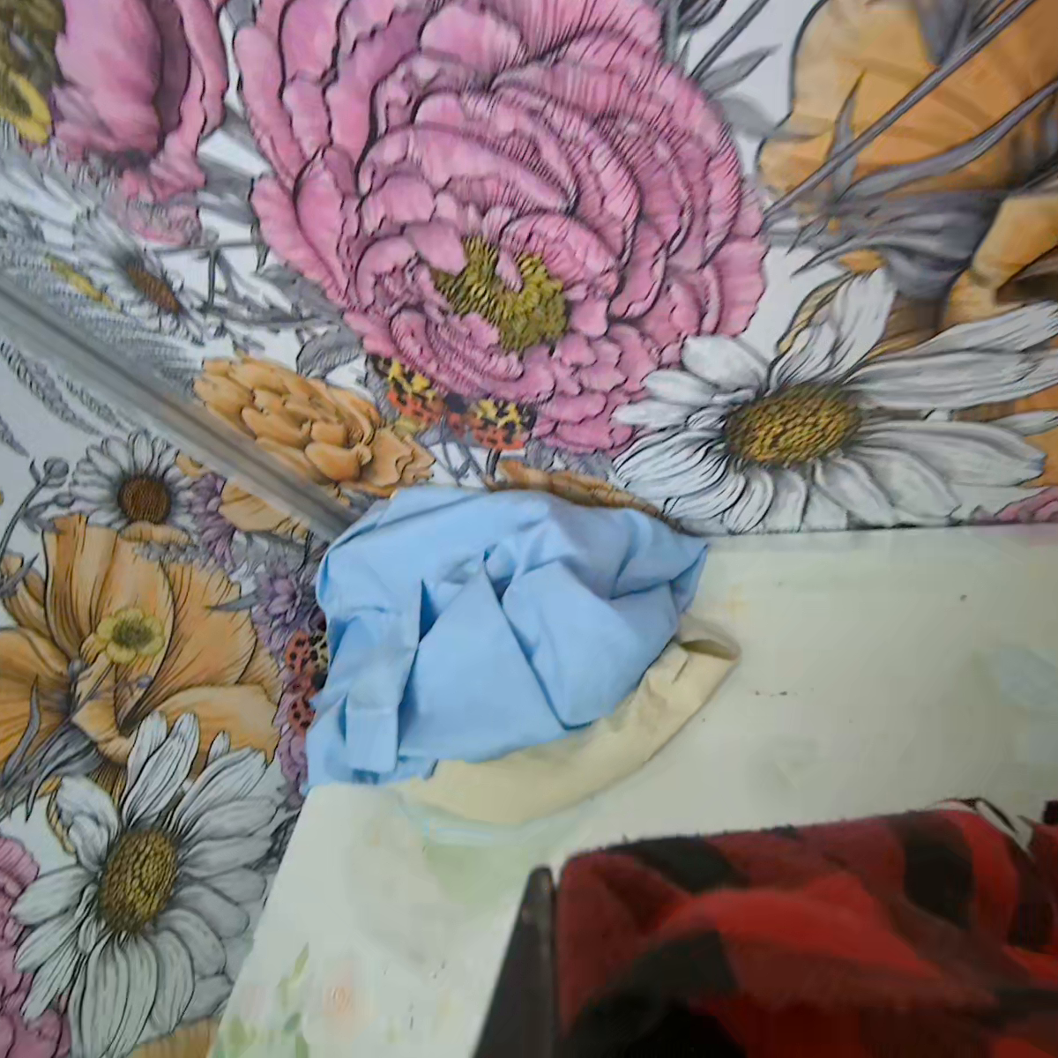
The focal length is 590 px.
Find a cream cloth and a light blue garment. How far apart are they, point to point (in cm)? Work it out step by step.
Cream cloth: at (575, 761), depth ≈ 52.8 cm
Light blue garment: at (502, 634), depth ≈ 55.2 cm
Offset across the image ≈ 12.2 cm
Depth offset = 55.2 − 52.8 = 2.4 cm
Total distance = √(offset across the image² + depth offset²) = √(12.2² + 2.4²) = 12.4 cm
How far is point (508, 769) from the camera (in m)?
0.552
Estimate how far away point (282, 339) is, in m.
0.532
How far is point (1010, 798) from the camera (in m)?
0.377
